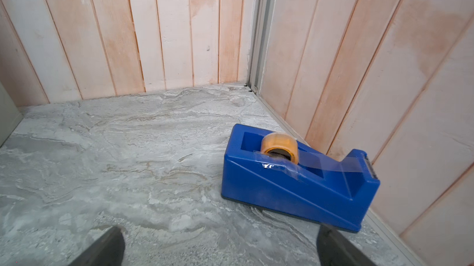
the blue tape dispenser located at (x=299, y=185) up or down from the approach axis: Down.
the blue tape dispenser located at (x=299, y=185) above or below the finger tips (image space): Above.
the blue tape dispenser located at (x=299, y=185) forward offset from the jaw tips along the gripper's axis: 8.5 centimetres.
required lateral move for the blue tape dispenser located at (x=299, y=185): Right.
